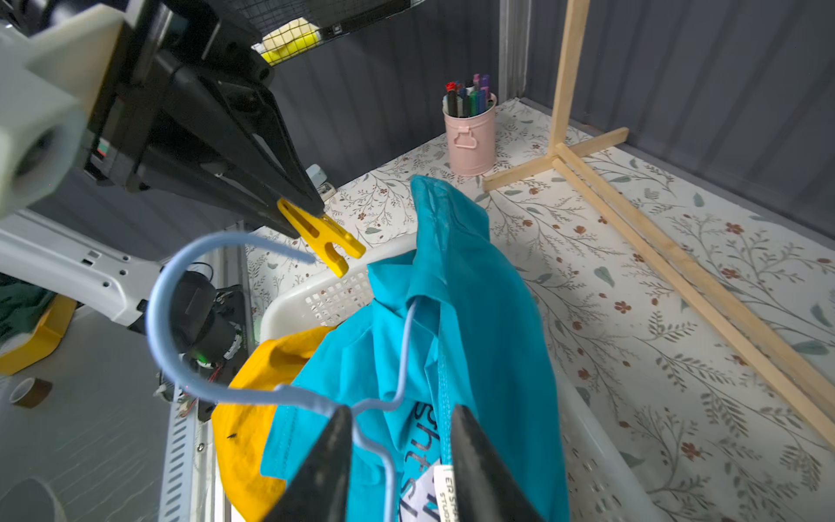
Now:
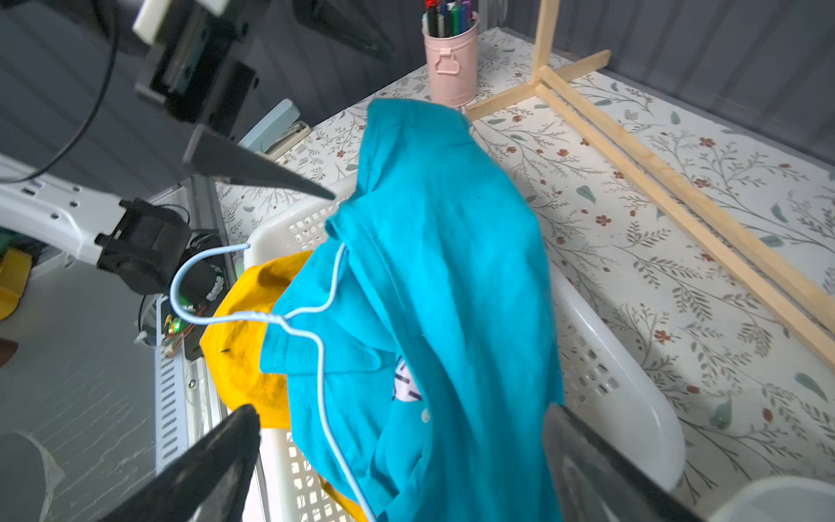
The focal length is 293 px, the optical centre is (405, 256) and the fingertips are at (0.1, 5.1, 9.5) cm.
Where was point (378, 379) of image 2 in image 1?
[374, 495]
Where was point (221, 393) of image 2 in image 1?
[223, 481]
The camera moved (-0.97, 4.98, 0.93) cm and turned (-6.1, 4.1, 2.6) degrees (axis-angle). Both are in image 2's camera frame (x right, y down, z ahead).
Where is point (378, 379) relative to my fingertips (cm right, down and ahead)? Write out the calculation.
In image 1: (374, 495)
Lens distortion: small, but non-square pixels can throw off triangulation
Depth ~ 19.6 cm
Right of the camera ~ -1.8 cm
Down from the camera ~ 7.7 cm
Offset = (right, down, depth) - fingertips = (-1.8, 7.7, 19.6) - (0.1, 5.1, 9.5) = (-1.9, 2.6, 10.1) cm
Between the fingers? no
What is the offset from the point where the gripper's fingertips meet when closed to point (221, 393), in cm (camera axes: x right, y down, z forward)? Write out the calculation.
In image 1: (223, 481)
Lens distortion: small, but non-square pixels can throw off triangulation
Depth ~ 23.7 cm
Right of the camera ~ -14.9 cm
Down from the camera ~ 10.4 cm
Offset = (right, down, depth) - fingertips = (-14.9, 10.4, 23.7) - (0.1, 5.1, 9.5) = (-15.0, 5.3, 14.2) cm
Between the fingers? no
